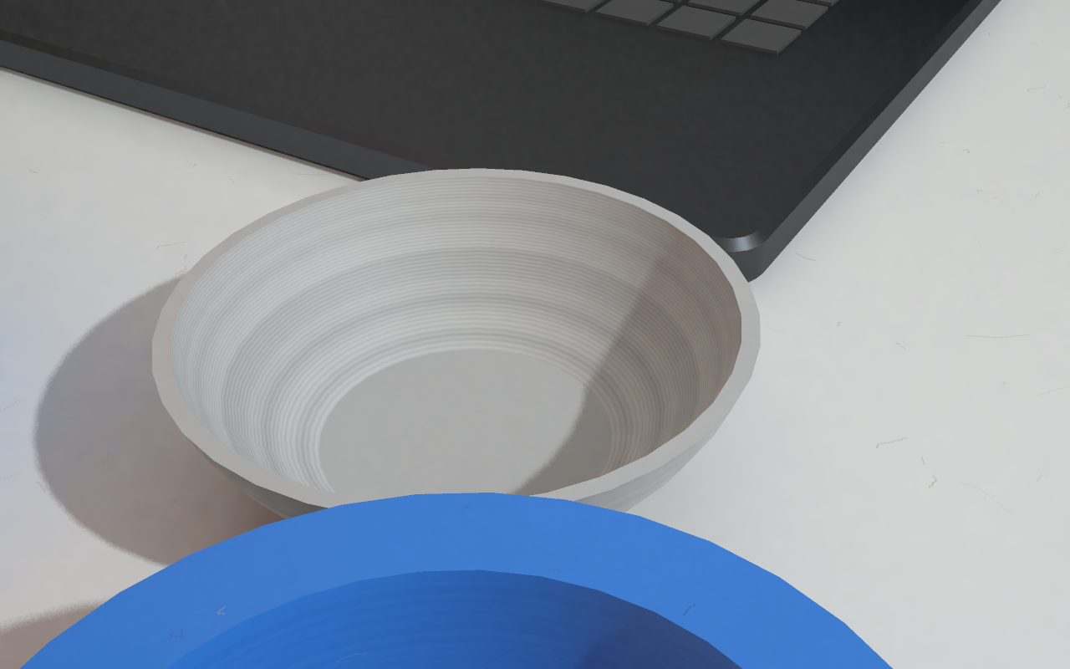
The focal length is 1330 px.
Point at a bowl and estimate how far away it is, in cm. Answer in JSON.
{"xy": [456, 343], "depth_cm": 25.4}
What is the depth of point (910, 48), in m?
0.345
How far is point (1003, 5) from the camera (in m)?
0.399
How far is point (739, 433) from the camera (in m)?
0.238
